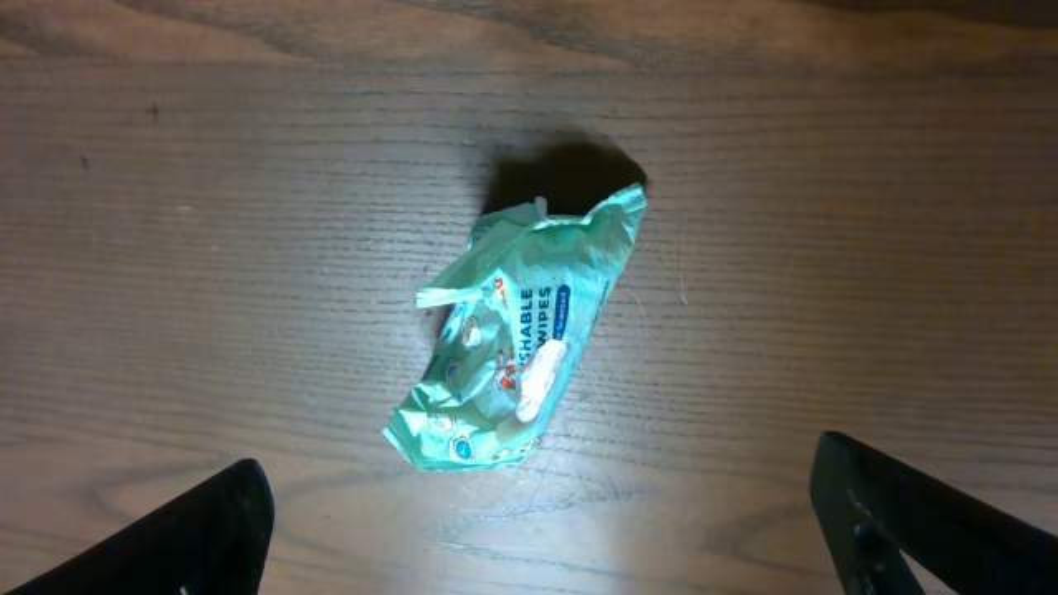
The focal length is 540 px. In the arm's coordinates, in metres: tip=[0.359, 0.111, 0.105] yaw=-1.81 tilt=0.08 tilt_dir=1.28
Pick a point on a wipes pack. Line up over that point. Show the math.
Wipes pack: at (521, 337)
Going straight down, the gripper lands at: (544, 315)
Gap right in the picture ≈ -0.007 m
Gap up in the picture ≈ -0.007 m
Picture right, in the arm's axes = (cos(yaw), sin(yaw)) = (cos(-1.81), sin(-1.81)) = (-0.237, -0.972)
Picture up, in the arm's axes = (-sin(yaw), cos(yaw)) = (0.972, -0.237)
Move = gap right · picture right + gap up · picture up = -0.007 · (-0.237, -0.972) + (-0.007) · (0.972, -0.237) = (-0.005, 0.008) m
Target = tip + move = (0.359, 0.111) + (-0.005, 0.008) = (0.354, 0.119) m
Distance to move = √((-0.005)² + 0.008²) = 0.009 m
Lined up before the move (within 0.02 m)? 0.009 < 0.02, so yes
